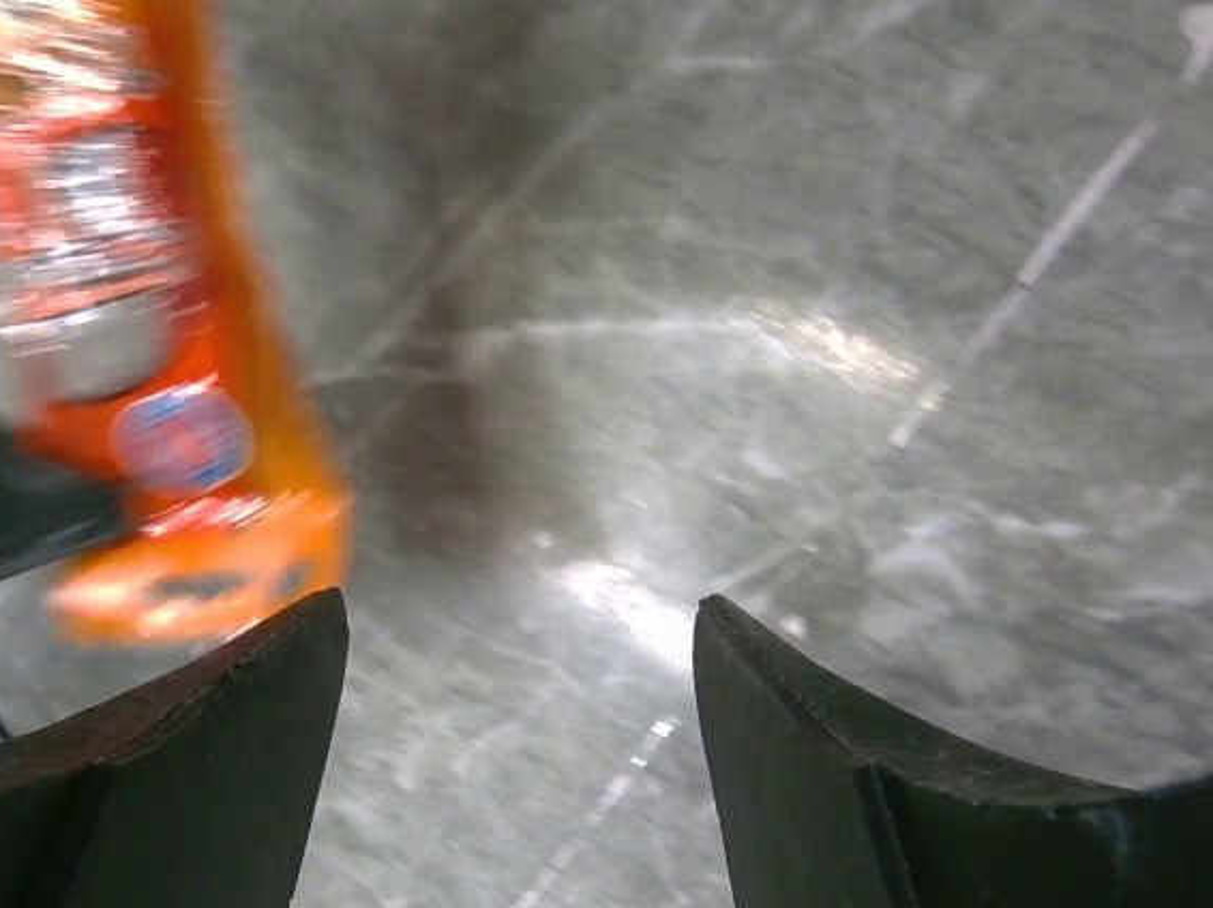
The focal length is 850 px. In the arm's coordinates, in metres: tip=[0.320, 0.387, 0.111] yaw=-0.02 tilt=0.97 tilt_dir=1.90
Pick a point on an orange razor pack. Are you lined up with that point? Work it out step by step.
Orange razor pack: pixel (114, 273)
Where the gripper would land if lowered vertically: (679, 579)
Offset right in the picture ≈ -0.083 m
Offset up in the picture ≈ 0.067 m
Picture right, in the arm's axes = (cos(yaw), sin(yaw)) = (cos(-0.02), sin(-0.02)) = (1.000, -0.020)
Picture up, in the arm's axes = (-sin(yaw), cos(yaw)) = (0.020, 1.000)
Move = offset right × picture right + offset up × picture up = -0.083 × (1.000, -0.020) + 0.067 × (0.020, 1.000) = (-0.082, 0.069) m
Target = tip + move = (0.320, 0.387) + (-0.082, 0.069) = (0.238, 0.456) m
Length of the move = √((-0.082)² + 0.069²) = 0.107 m
Lined up (within 0.02 m)? 0.107 ≥ 0.02, so no
